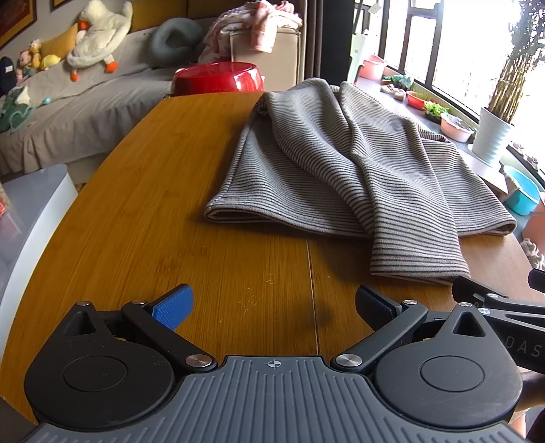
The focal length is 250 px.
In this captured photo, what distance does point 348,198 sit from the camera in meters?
0.206

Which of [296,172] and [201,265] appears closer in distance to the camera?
[201,265]

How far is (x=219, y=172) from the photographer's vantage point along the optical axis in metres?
0.272

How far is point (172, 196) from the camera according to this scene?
0.245m

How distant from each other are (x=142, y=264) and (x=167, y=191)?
9.4 cm

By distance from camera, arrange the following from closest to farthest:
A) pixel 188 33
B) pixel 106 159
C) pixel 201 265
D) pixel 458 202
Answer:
pixel 201 265, pixel 458 202, pixel 106 159, pixel 188 33

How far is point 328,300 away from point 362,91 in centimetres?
34.1

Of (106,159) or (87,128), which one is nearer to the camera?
(106,159)

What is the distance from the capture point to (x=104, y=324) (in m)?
0.069

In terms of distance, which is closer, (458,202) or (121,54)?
(458,202)

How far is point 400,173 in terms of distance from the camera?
245 mm

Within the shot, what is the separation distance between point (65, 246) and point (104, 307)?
98mm

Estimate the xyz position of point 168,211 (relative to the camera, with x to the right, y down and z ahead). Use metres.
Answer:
(-0.100, -0.013, 0.229)

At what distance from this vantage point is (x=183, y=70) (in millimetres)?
592

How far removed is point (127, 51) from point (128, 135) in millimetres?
1316

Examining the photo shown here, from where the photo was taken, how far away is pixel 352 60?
4.831ft

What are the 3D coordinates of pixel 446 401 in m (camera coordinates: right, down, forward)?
(0.039, 0.040, 0.037)

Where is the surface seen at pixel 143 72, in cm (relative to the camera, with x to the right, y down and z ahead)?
(-72.1, -84.9, 109.6)

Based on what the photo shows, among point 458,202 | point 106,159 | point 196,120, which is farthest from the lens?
point 196,120

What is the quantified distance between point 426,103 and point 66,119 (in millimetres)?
2821

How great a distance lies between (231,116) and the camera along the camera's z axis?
387 mm

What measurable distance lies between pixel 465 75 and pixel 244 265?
2.904 metres

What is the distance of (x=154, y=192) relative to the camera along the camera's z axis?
0.250 m
